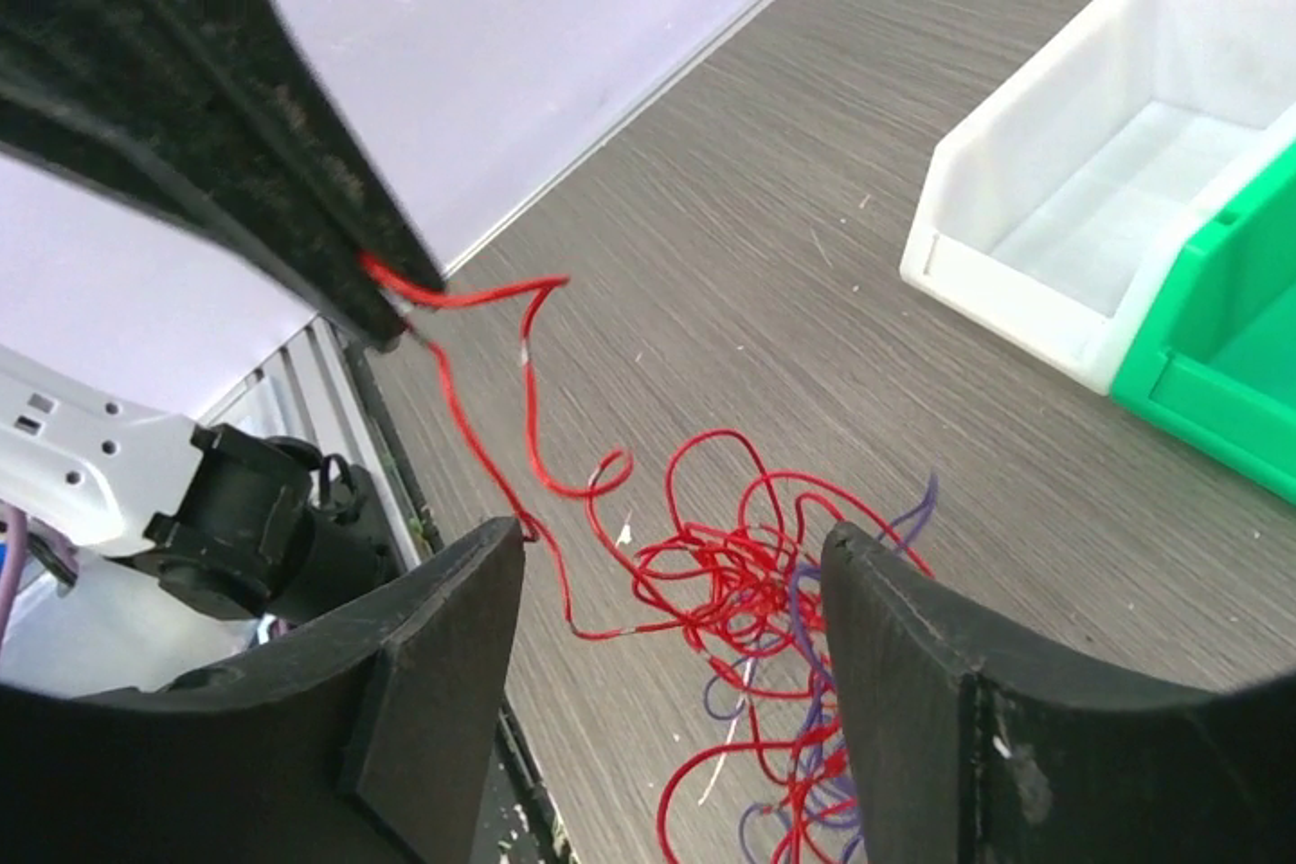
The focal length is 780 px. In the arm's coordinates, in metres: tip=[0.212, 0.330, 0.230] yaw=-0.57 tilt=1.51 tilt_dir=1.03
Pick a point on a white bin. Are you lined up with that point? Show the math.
White bin: at (1176, 89)
Spot straight below the gripper: (899, 775)
Offset right in the image ≈ 0.203 m
Offset up in the image ≈ 0.310 m
Image right, in the arm's axes = (cos(yaw), sin(yaw)) = (cos(-0.57), sin(-0.57)) = (0.842, -0.540)
Image up, in the arm's axes = (-sin(yaw), cos(yaw)) = (0.540, 0.842)
Move = offset right · image right + offset up · image up = 0.203 · (0.842, -0.540) + 0.310 · (0.540, 0.842) = (0.338, 0.151) m
New position = tip + move = (0.212, 0.330) + (0.338, 0.151) = (0.550, 0.481) m
Distance to move = √(0.338² + 0.151²) = 0.370 m
Lined up (within 0.02 m)? 0.370 ≥ 0.02, so no
